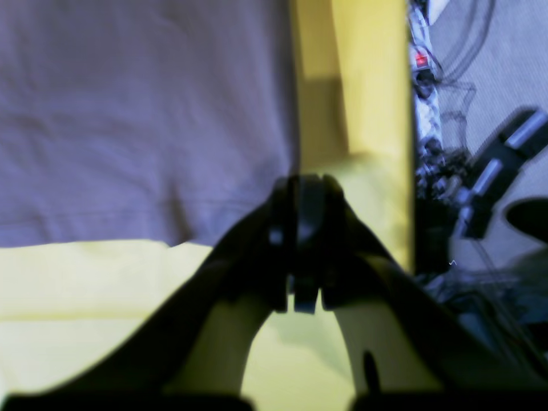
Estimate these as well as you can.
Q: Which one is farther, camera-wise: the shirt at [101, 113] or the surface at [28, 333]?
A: I'd go with the surface at [28, 333].
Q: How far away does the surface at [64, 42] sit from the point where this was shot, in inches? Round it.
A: Estimated at 7in.
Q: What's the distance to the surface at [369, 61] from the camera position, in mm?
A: About 154mm.
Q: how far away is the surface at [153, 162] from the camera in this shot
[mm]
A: I'd estimate 199mm.
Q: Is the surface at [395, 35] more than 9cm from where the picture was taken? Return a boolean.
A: True
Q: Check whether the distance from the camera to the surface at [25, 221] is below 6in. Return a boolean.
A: False
